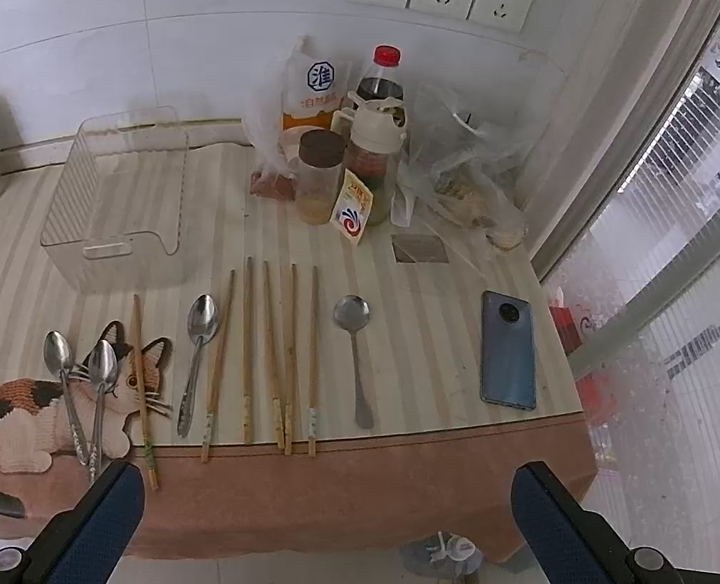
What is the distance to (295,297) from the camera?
0.514m

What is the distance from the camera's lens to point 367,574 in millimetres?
995

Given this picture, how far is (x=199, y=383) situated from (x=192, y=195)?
11.17 inches

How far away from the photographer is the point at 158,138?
61.2 cm

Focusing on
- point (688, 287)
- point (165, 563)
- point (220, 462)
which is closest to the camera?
point (220, 462)

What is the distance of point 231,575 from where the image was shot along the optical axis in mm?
922

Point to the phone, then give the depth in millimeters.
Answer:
[508,351], 518 millimeters

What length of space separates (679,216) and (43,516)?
2.695 ft

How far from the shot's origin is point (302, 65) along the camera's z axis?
0.513 m

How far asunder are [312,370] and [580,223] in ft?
1.561

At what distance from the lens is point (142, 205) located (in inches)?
22.02

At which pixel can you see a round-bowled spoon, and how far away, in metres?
[355,353], 0.487 metres

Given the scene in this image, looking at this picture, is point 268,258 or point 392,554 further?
point 392,554

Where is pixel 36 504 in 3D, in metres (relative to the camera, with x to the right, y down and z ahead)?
(-0.326, 0.207, 0.316)

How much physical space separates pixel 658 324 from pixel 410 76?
0.507 meters

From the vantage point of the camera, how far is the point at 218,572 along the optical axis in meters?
0.920

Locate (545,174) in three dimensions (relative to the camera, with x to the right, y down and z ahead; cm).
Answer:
(29.1, -18.9, 63.5)

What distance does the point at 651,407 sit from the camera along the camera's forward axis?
0.521 m

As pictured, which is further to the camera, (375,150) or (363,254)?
(363,254)

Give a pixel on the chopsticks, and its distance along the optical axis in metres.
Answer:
(270, 353), 0.465 metres
